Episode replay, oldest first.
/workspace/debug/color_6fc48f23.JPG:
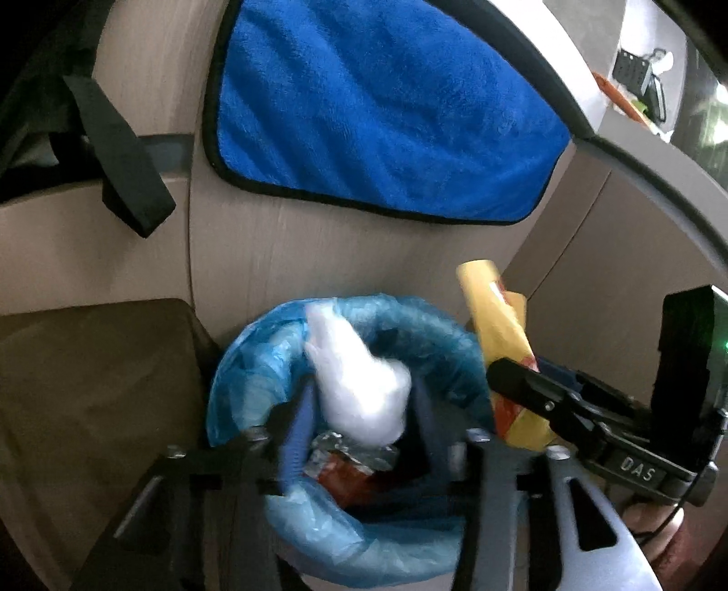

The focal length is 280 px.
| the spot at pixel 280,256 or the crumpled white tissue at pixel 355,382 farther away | the spot at pixel 280,256 |
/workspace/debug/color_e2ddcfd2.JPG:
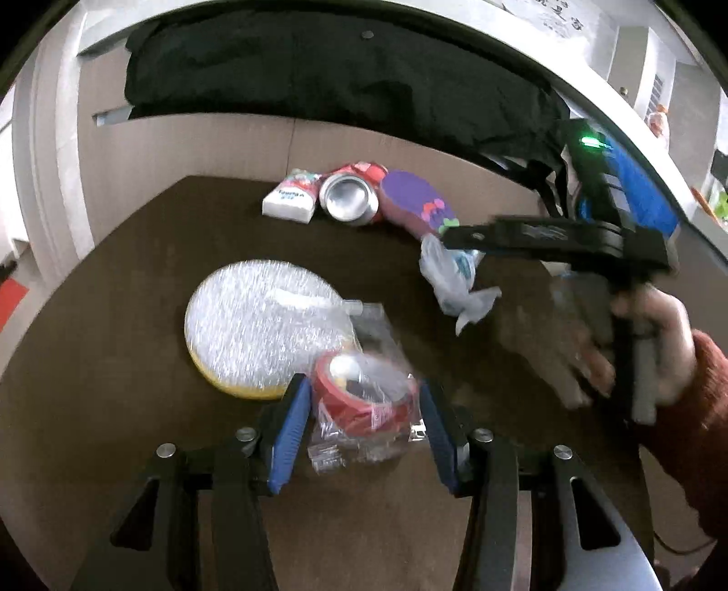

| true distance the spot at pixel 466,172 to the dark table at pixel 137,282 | 40.6 centimeters |
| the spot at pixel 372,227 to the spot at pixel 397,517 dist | 28.2 centimeters |
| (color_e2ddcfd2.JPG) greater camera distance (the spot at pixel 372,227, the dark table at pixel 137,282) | the spot at pixel 372,227 |
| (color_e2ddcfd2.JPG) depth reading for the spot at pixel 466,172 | 34.3 centimeters |
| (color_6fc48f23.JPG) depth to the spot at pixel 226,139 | 12.1 centimeters |
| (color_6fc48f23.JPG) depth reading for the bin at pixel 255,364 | 16.9 centimeters |
